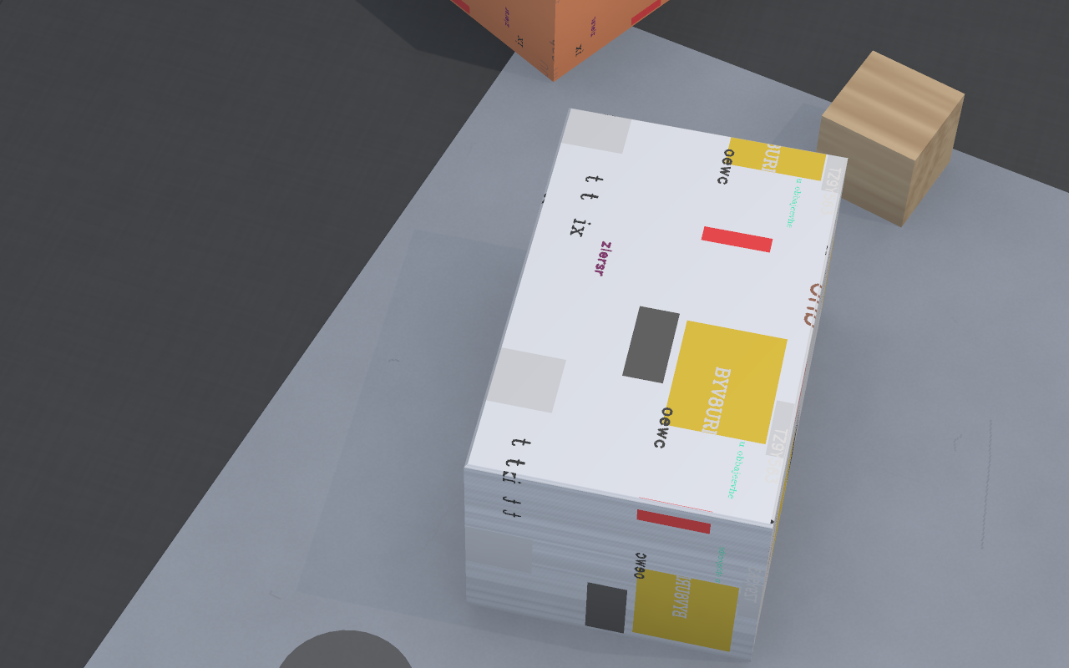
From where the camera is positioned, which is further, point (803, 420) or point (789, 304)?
point (803, 420)

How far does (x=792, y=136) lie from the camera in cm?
78.2

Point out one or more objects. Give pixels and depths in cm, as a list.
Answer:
- box (651, 384): 64.4 cm

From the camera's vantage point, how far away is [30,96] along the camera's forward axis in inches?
31.05

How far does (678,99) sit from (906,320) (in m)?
0.105

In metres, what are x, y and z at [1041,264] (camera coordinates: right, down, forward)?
(0.149, -0.021, 0.754)

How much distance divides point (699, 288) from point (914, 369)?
98 mm

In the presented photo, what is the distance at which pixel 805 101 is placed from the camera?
2.594ft

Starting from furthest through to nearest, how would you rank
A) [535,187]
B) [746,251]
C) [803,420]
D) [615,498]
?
[535,187] > [803,420] > [746,251] > [615,498]

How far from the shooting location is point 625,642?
678 millimetres

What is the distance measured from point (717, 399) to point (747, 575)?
4.5 centimetres

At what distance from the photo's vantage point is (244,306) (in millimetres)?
742

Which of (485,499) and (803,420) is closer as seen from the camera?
(485,499)

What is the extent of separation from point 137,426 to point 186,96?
0.403 feet

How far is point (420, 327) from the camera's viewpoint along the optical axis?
73.8 centimetres

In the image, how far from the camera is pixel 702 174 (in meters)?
0.684

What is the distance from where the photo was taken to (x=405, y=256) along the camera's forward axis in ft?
2.471

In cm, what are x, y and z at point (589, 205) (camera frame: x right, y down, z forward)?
(1.4, -3.4, 67.8)
